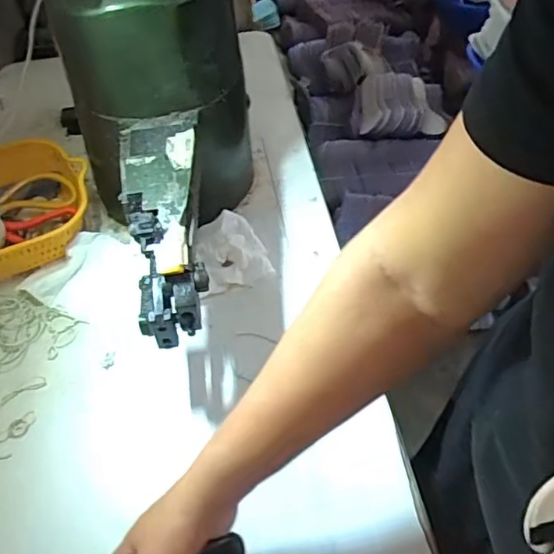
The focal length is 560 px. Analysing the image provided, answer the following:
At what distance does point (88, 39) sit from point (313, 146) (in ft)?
3.453

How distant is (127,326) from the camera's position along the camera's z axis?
657 millimetres

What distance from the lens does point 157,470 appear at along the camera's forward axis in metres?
0.616

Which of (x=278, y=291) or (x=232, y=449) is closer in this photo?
(x=232, y=449)

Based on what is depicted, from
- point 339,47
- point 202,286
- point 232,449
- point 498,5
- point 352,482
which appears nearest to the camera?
point 232,449

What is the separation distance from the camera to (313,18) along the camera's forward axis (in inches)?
80.66

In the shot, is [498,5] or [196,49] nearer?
[196,49]

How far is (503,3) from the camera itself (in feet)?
4.168

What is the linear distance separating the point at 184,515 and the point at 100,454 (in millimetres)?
218

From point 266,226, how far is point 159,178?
0.234 meters

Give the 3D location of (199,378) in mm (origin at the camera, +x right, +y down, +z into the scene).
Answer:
(-87, 111, 619)

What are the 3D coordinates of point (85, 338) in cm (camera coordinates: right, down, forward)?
(-22.7, 7.2, 64.8)

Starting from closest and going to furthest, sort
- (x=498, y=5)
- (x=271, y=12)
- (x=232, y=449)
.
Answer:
(x=232, y=449) < (x=498, y=5) < (x=271, y=12)

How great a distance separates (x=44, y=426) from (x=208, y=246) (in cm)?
27.8

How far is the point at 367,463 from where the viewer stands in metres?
0.560

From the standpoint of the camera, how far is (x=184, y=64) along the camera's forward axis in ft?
1.854

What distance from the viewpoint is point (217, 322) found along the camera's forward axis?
66.1cm

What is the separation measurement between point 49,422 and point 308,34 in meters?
1.836

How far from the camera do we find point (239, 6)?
998 millimetres

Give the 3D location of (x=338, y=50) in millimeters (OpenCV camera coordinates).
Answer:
(185, -685, 1652)

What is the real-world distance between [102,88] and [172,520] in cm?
44.0

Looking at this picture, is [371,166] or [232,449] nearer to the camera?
[232,449]

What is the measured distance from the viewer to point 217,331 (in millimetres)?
655
